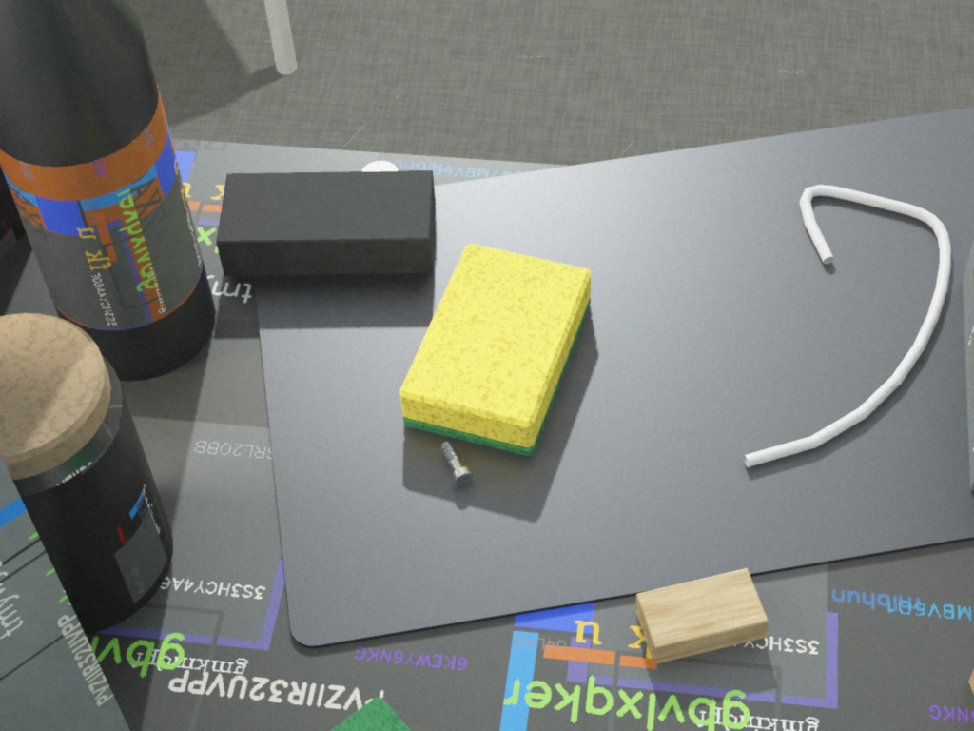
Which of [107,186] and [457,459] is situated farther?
[457,459]

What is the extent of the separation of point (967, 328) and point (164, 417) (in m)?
0.395

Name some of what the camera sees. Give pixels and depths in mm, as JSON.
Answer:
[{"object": "sponge", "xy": [496, 349], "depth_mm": 792}, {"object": "bolt", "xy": [457, 468], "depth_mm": 774}]

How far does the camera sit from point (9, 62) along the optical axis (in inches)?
26.47

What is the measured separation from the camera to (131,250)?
75.6 cm

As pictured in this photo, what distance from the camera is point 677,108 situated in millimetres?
2181

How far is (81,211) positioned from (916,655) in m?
0.412

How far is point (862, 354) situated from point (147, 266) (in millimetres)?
347

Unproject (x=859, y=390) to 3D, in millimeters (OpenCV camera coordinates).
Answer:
(180, 12, 801)

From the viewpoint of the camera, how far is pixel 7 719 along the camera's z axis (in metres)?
0.543

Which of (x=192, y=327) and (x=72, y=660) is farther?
(x=192, y=327)

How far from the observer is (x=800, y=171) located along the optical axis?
35.16 inches

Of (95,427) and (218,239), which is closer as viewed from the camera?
(95,427)

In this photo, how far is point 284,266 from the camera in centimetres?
85.6

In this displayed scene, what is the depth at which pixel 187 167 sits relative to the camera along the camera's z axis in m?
0.917

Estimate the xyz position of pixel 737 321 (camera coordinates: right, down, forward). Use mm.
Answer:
(126, -22, 831)

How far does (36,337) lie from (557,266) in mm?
269

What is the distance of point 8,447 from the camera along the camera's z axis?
63.5 centimetres
